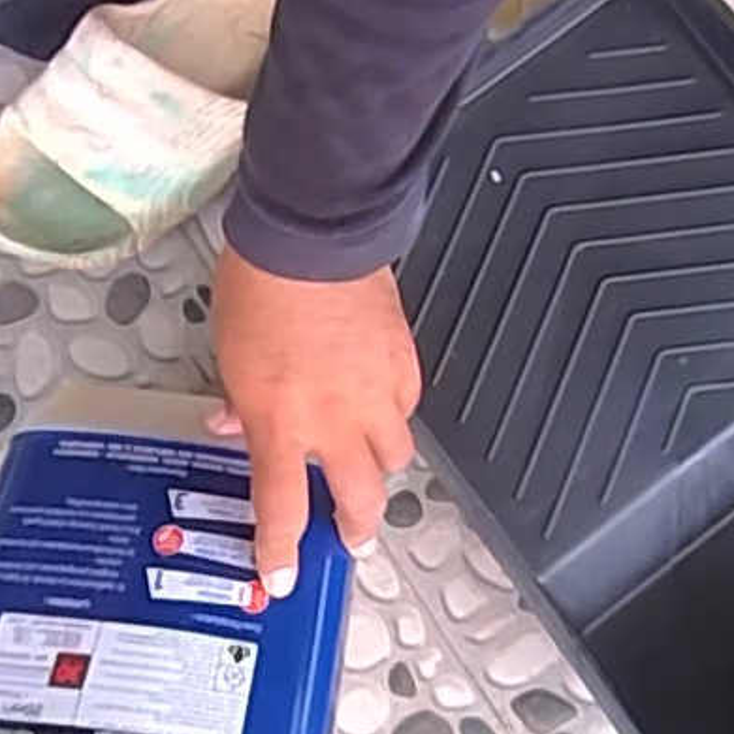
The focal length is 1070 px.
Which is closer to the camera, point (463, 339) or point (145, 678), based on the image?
point (145, 678)

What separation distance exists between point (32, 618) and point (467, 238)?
28.8 cm

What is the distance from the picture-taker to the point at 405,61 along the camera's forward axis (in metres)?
0.373

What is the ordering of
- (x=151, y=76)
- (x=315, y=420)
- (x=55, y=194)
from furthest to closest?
1. (x=55, y=194)
2. (x=151, y=76)
3. (x=315, y=420)

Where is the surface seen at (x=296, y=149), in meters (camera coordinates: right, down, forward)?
(-0.027, -0.083, 0.402)

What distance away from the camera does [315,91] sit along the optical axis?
1.271 feet

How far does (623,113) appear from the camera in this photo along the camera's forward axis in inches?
23.22

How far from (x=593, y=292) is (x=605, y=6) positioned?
16.5cm

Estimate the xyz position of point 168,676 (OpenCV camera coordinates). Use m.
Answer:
(-0.080, 0.123, 0.455)

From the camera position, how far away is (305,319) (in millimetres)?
444

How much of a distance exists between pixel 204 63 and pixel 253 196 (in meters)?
0.238

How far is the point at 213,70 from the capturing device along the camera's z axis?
2.074 feet

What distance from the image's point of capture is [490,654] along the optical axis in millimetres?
604

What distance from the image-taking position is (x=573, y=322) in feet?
1.918

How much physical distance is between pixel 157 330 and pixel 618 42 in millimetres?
317

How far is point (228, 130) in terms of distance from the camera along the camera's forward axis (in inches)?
23.21

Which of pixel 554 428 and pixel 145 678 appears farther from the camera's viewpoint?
pixel 554 428

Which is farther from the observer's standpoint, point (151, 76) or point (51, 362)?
point (51, 362)

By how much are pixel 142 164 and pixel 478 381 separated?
22.1 cm

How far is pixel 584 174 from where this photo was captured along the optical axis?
23.31 inches

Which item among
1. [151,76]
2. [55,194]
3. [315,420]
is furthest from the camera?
[55,194]

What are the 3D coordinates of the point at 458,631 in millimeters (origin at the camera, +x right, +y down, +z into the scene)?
(51, 142, 606)

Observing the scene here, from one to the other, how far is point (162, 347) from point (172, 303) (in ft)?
0.086
